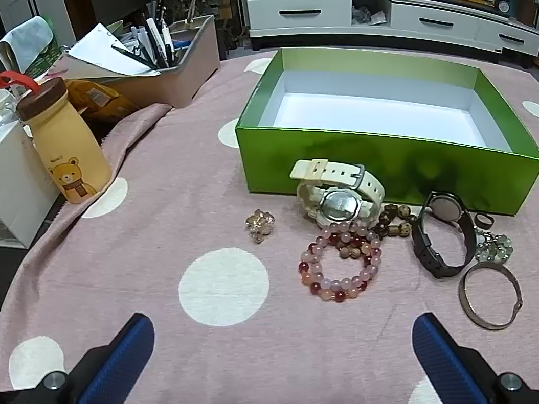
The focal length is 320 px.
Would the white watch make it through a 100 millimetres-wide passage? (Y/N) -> Y
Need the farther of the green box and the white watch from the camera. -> The green box
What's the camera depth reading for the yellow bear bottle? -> About 270 millimetres
